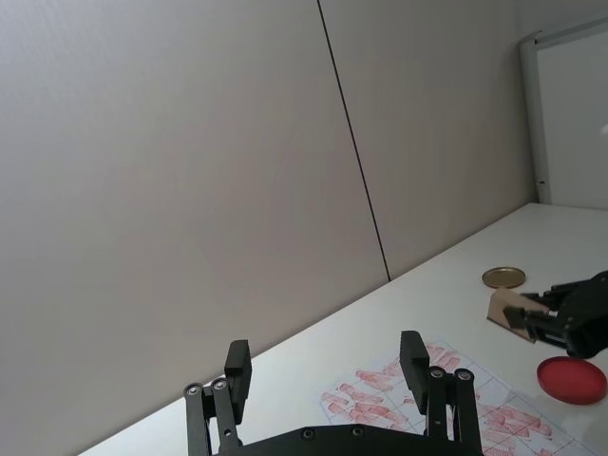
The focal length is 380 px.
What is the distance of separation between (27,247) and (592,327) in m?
0.573

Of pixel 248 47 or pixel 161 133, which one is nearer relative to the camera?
pixel 161 133

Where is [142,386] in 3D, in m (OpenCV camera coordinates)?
(-0.233, 0.233, 0.528)

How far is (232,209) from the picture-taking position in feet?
1.835

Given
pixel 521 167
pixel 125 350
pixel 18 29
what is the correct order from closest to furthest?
pixel 18 29
pixel 125 350
pixel 521 167

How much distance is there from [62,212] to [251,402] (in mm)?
344

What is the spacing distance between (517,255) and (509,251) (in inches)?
0.74

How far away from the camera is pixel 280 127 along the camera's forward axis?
0.579 m

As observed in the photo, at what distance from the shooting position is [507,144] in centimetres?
82.3

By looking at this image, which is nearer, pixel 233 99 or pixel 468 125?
pixel 233 99

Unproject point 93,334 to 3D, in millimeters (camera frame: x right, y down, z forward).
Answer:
(-282, 149, 493)

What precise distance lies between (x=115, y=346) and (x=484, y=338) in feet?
1.643

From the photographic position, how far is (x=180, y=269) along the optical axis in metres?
0.535

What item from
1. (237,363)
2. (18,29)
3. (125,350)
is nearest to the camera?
(237,363)

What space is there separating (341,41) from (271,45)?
0.126 m

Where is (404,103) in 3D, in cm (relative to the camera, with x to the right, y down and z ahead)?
(17.9, -21.8, 68.1)

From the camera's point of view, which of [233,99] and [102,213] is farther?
[233,99]

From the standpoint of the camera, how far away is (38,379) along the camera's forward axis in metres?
0.470

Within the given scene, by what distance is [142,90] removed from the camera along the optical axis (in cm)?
48.4

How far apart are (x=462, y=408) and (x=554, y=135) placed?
829 mm

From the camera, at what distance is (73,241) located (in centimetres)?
47.0

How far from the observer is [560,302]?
12.05 inches

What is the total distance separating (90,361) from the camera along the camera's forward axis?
1.625 ft
